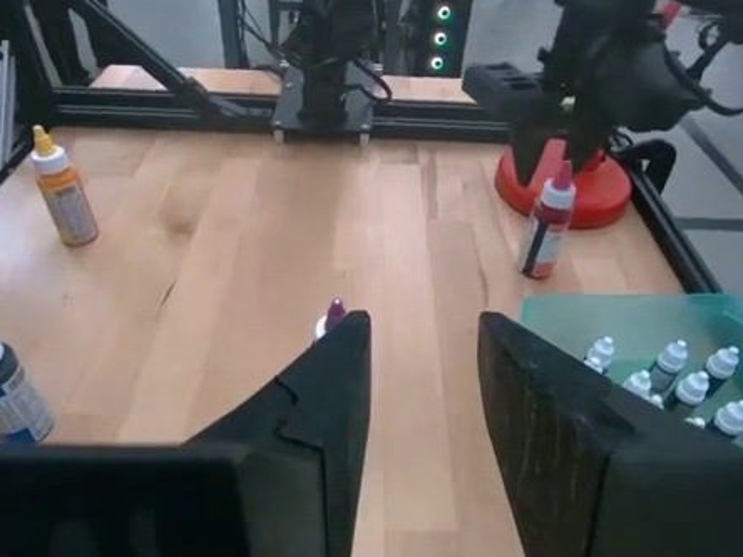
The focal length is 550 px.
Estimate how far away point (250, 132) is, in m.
0.703
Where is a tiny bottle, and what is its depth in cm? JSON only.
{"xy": [59, 176], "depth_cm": 48.3}
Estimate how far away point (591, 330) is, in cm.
42.6
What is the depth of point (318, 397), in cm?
7.2
